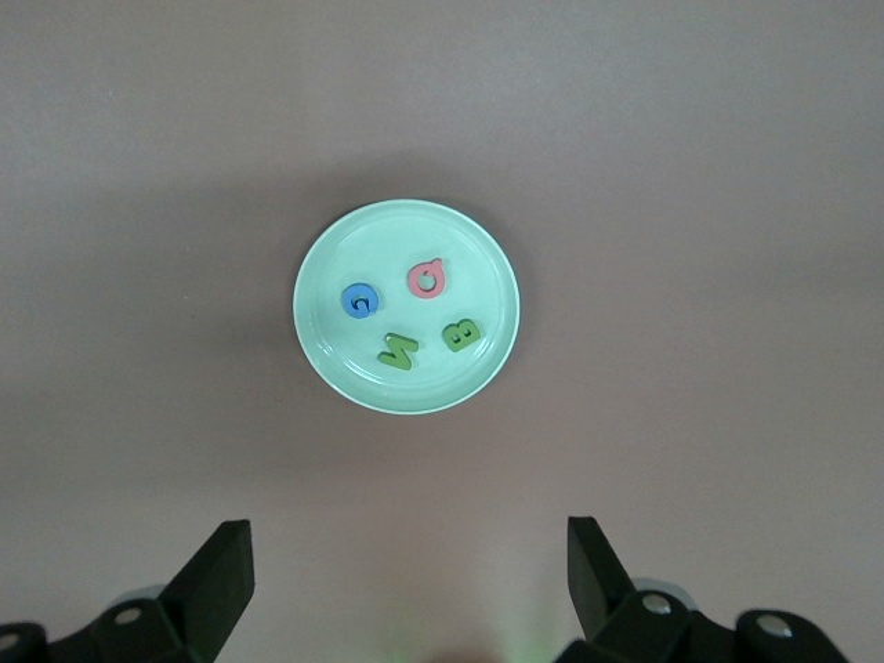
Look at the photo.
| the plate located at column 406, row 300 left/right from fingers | left 21 mm |
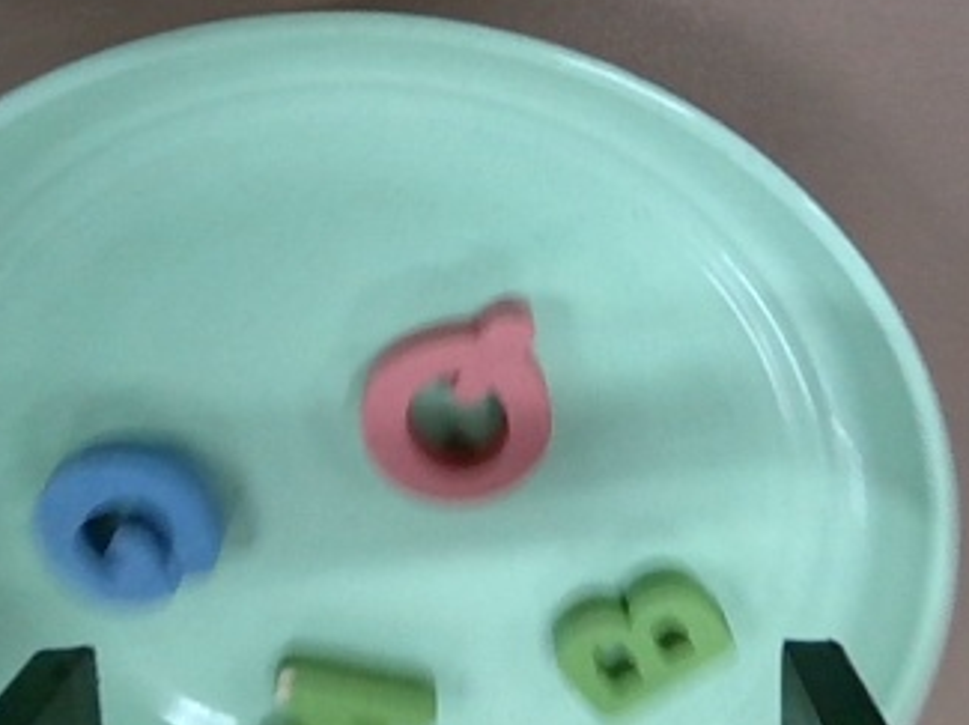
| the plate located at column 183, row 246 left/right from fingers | left 44 mm |
